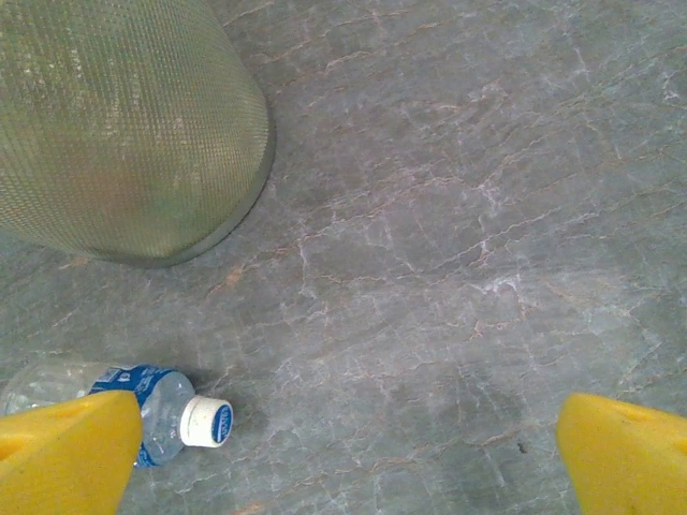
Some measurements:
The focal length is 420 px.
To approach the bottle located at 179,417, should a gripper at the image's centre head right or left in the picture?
left

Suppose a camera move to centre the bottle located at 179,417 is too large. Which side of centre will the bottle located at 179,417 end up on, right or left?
right

